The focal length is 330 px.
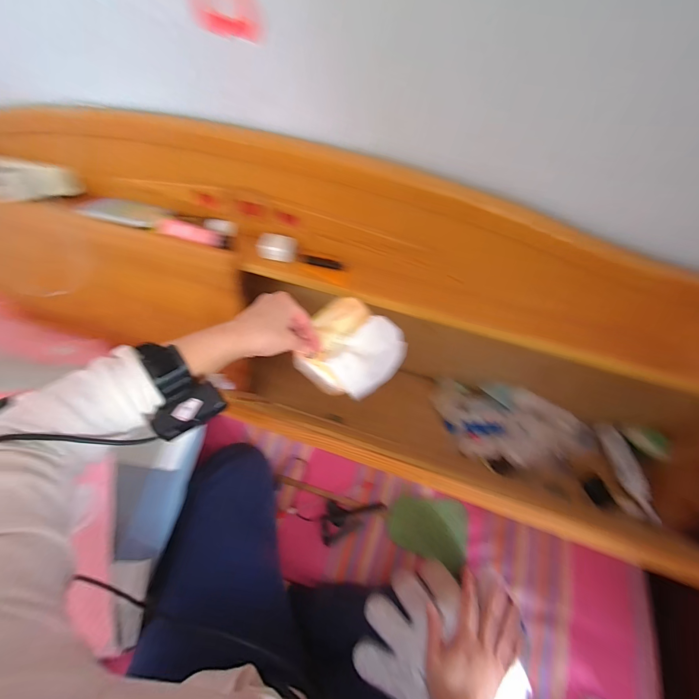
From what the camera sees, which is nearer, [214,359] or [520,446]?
[214,359]

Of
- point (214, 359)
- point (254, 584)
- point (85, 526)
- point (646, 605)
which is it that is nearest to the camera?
point (214, 359)

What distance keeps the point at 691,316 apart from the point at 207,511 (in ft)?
2.754

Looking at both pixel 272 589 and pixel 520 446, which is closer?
pixel 272 589

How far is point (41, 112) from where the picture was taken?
1.747ft

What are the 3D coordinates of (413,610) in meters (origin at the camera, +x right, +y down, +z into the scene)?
(0.098, 0.400, 0.512)

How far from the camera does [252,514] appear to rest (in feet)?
1.910

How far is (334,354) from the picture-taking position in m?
0.477

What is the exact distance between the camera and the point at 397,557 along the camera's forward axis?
2.094 feet

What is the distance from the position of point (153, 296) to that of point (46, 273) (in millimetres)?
185

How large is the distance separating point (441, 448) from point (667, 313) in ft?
1.564

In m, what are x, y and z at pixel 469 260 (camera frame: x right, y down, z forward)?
(0.281, -0.208, 0.783)

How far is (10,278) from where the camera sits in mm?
658

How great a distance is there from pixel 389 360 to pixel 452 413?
1.093 feet

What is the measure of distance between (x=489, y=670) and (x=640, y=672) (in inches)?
12.86

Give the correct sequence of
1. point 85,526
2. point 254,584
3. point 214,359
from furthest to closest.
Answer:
1. point 254,584
2. point 85,526
3. point 214,359

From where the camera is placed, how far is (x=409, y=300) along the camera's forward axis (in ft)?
2.792

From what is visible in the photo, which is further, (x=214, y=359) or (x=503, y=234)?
(x=503, y=234)

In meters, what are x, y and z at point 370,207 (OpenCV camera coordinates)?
(0.053, -0.361, 0.849)

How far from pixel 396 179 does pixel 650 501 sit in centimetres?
87.9

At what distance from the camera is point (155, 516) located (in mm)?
522

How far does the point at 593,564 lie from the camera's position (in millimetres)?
596

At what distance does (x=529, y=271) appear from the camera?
727 mm
